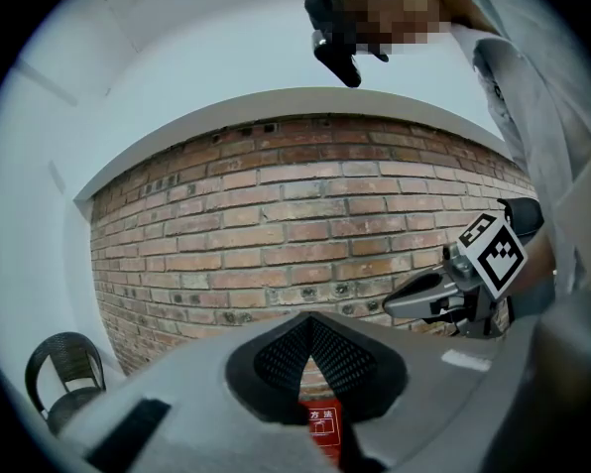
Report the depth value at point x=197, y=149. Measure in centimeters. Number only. 44.0
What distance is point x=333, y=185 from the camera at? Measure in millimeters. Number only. 403
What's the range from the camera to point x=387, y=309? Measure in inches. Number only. 6.6
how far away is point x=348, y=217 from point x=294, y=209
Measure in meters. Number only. 0.153
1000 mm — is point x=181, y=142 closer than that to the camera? yes
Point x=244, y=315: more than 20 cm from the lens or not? yes
